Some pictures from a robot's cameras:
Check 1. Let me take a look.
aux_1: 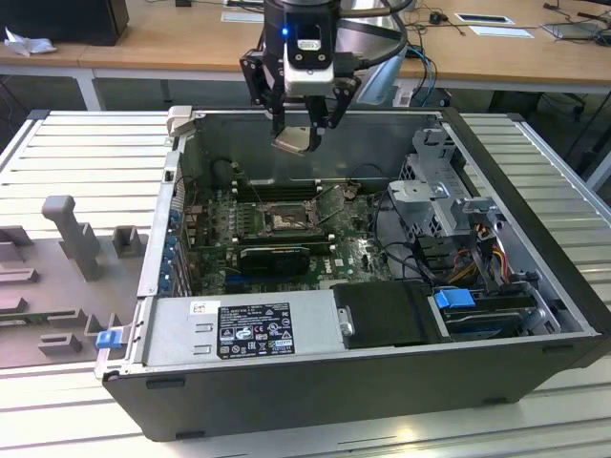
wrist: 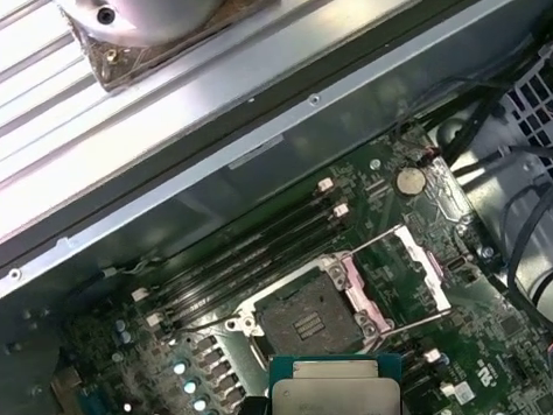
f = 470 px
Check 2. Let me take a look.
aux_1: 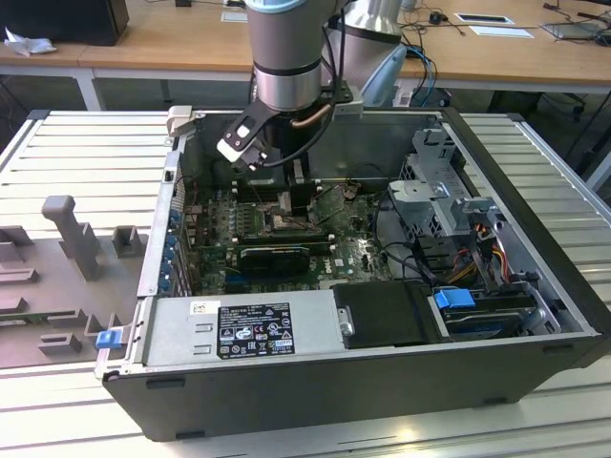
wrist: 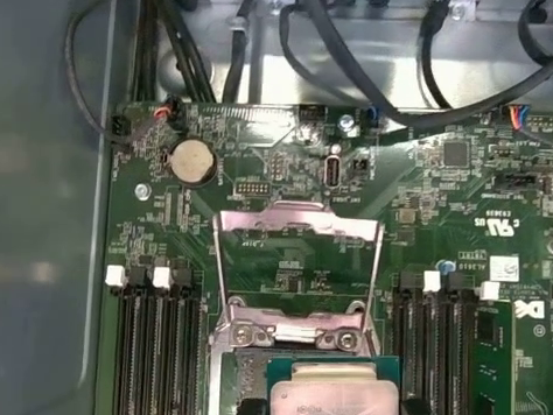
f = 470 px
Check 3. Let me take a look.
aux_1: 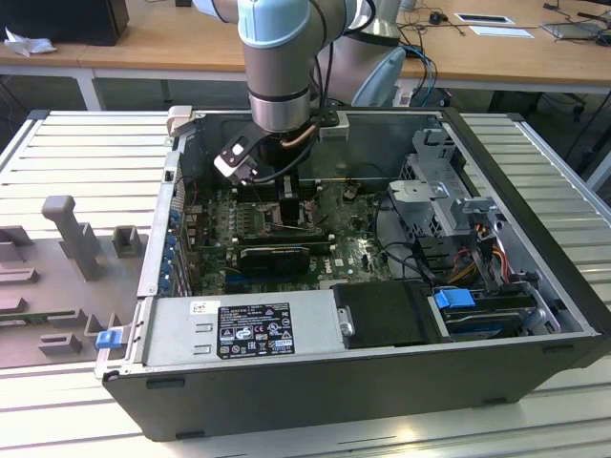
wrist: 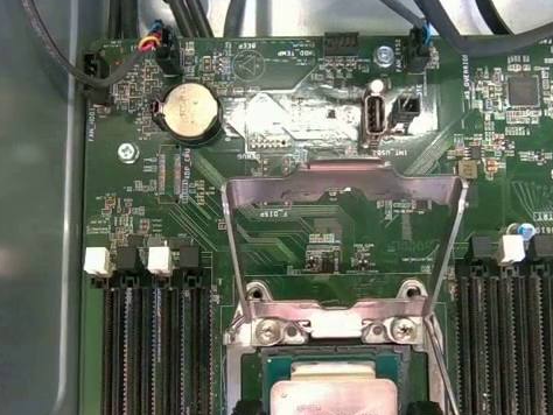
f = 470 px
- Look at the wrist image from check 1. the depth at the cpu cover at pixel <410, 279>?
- about 31.8 cm
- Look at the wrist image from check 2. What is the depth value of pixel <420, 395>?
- about 19.4 cm
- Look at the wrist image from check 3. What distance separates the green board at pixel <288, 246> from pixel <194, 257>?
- about 3.4 cm
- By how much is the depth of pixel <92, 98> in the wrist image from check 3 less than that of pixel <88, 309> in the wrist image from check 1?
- 15.7 cm
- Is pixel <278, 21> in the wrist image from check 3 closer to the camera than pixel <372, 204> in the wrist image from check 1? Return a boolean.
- true
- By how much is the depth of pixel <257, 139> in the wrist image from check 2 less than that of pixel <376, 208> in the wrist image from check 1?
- 10.5 cm
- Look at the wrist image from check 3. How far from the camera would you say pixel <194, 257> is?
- about 15.1 cm
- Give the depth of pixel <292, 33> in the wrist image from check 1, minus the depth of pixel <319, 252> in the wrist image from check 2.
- 16.3 cm
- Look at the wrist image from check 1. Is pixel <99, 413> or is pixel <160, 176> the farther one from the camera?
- pixel <99, 413>
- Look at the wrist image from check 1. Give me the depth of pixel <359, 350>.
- about 31.1 cm
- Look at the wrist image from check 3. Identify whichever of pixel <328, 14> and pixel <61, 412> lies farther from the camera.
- pixel <328, 14>
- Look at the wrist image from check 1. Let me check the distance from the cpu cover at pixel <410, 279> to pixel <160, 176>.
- about 20.1 cm
